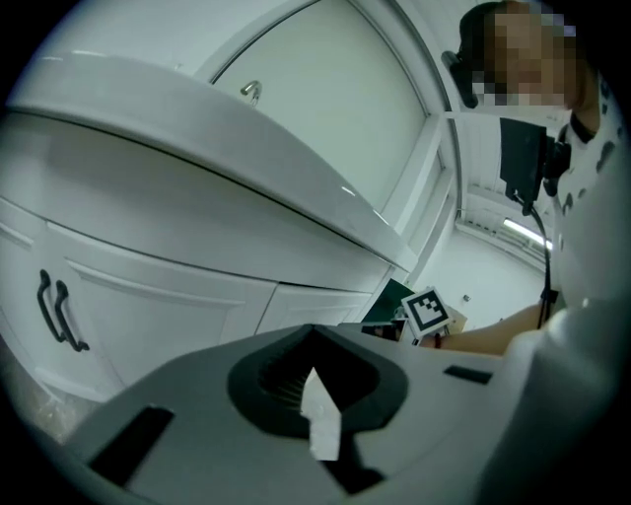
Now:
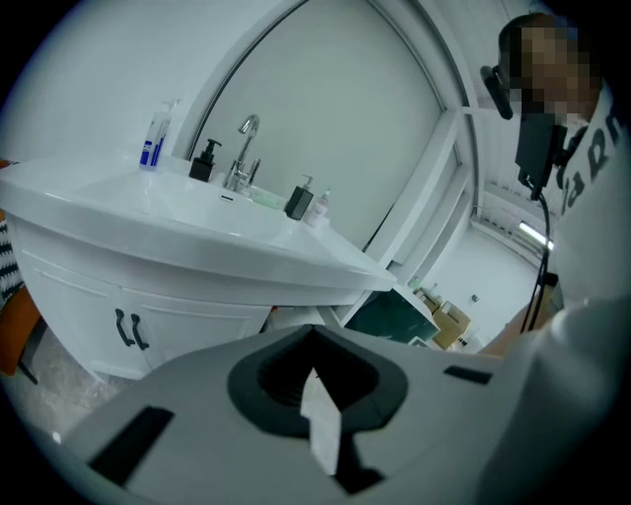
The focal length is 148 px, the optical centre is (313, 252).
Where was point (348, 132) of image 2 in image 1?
[342, 129]
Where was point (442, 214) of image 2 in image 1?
[429, 216]
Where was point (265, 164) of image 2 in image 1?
hidden
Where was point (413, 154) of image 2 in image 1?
[401, 156]
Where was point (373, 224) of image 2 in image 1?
hidden
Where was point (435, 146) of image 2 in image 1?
[421, 149]
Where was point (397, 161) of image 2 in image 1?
[387, 161]
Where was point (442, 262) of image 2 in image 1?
[431, 266]
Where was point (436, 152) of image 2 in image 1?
[422, 154]
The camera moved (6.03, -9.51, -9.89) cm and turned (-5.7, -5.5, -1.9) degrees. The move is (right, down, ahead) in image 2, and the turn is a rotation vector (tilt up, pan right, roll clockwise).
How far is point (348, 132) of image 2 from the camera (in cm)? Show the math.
Match in image 1: (342, 129)
Lens distortion: too large to triangulate
Depth ≈ 77.6 cm
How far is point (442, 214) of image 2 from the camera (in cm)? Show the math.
Match in image 1: (429, 216)
Lens distortion: too large to triangulate
Depth ≈ 169.1 cm
